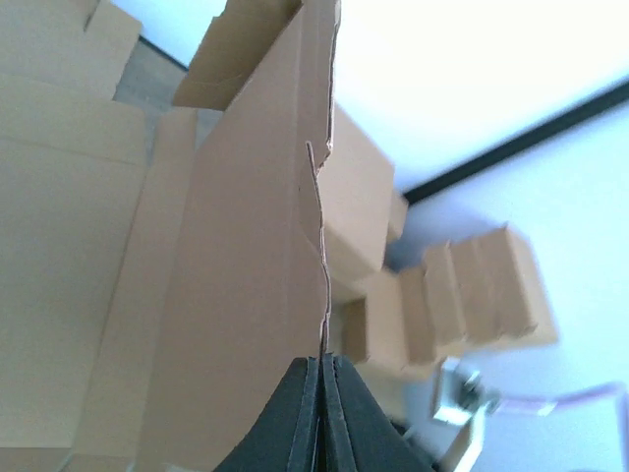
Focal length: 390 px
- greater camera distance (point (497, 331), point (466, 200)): Point (466, 200)
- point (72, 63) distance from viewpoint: 0.469 meters
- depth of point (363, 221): 0.589 meters
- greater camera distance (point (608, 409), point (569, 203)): Point (569, 203)
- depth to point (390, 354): 0.634 meters
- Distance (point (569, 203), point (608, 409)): 0.340 meters
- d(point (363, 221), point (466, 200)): 0.367 meters
